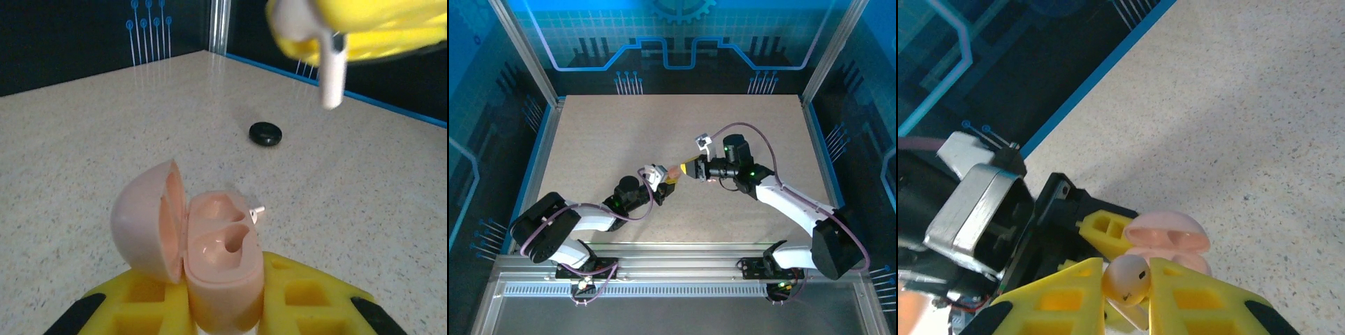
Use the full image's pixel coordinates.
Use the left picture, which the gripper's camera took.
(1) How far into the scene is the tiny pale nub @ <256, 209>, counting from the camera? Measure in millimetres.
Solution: about 288mm
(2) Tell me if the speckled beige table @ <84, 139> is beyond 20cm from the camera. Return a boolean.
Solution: true
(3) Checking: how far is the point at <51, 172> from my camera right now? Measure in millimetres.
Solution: about 313mm
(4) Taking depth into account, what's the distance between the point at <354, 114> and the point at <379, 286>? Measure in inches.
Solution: about 14.4in
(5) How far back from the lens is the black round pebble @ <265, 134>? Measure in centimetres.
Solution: about 39.0cm
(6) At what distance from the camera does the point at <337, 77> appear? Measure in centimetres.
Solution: about 6.3cm
